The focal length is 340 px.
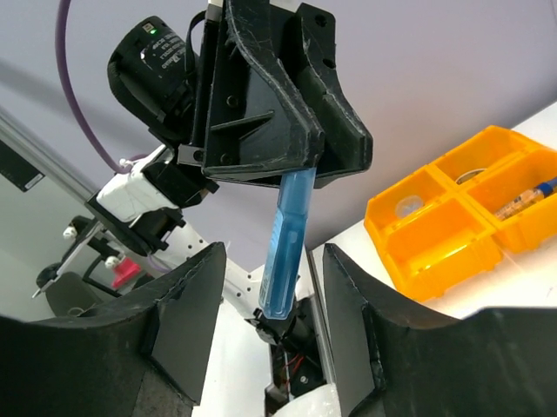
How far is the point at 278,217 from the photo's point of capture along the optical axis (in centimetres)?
14.1

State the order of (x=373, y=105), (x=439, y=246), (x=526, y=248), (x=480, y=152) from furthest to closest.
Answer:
1. (x=373, y=105)
2. (x=480, y=152)
3. (x=439, y=246)
4. (x=526, y=248)

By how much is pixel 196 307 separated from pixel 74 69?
0.725 metres

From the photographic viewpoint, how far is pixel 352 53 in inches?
26.96

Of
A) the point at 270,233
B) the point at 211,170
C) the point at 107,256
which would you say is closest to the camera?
the point at 211,170

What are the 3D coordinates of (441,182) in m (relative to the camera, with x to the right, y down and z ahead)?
(0.291, -0.045, 0.635)

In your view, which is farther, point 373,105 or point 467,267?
point 373,105

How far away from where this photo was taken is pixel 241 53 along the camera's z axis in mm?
155

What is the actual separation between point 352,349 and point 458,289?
0.551 metres

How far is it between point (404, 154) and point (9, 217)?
2347 mm

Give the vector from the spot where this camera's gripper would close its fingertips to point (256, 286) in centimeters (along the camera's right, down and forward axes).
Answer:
(-4.4, 11.6, 42.6)

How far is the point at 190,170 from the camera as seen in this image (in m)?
0.303

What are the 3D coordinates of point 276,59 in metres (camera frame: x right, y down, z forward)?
(-0.004, -0.065, 0.150)

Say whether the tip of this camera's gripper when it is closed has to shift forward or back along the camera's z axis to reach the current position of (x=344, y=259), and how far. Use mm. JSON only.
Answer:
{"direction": "back", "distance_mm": 30}

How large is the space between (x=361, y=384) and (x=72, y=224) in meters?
1.546

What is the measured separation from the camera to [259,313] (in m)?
0.571

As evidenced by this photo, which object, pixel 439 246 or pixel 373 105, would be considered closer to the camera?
pixel 439 246

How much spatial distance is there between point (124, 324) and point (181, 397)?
3.9 cm

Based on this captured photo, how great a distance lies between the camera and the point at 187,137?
0.921ft

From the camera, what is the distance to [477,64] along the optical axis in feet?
2.350

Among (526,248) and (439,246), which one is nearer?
(526,248)

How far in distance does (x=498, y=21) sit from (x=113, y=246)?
144.9 cm

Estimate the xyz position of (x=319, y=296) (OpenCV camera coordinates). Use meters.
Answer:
(0.074, 0.199, 0.748)

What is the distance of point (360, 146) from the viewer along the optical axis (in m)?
0.116

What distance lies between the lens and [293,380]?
0.606 m

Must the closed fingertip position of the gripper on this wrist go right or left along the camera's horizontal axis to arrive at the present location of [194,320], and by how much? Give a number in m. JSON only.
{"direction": "left", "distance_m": 0.021}

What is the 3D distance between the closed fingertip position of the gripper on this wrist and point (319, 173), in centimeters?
3.9
